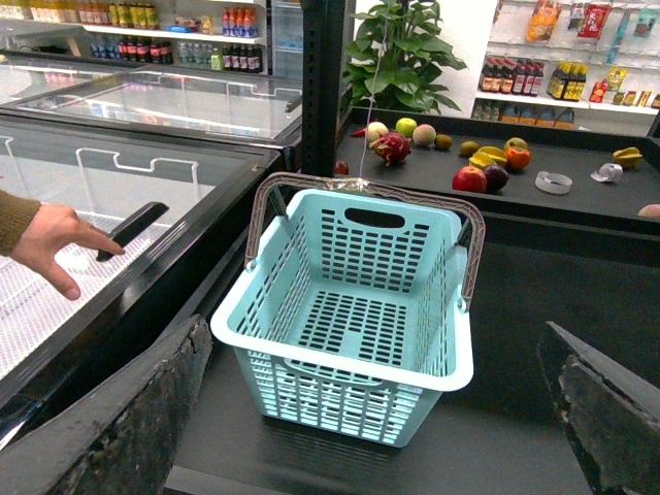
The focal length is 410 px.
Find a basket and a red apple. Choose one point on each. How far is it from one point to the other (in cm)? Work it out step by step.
Basket: pixel (342, 317), depth ≈ 75.5 cm
Red apple: pixel (468, 179), depth ≈ 118.6 cm
Gap across the image ≈ 50.0 cm
Depth gap = 118.6 - 75.5 = 43.1 cm
Total distance = √(gap across the image² + depth gap²) = √(50.0² + 43.1²) = 66.0 cm
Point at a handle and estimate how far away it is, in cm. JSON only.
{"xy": [386, 193], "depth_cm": 50.0}
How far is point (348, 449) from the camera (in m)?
0.547
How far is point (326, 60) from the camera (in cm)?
90.6
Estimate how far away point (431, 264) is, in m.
0.742
